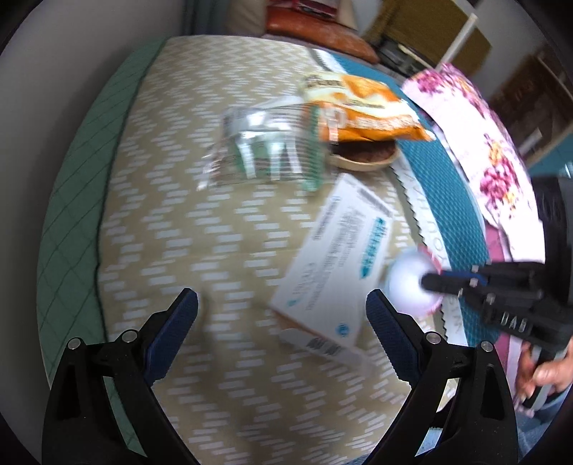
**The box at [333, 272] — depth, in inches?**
6.5 in or so.

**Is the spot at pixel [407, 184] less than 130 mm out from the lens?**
No

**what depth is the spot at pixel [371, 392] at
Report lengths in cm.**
Looks like 13.5 cm.

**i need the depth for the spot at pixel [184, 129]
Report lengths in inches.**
The depth is 7.1 in.

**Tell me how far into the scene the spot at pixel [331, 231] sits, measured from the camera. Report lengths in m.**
About 0.178 m from the camera.

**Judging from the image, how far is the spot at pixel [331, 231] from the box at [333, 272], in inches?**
1.4 in

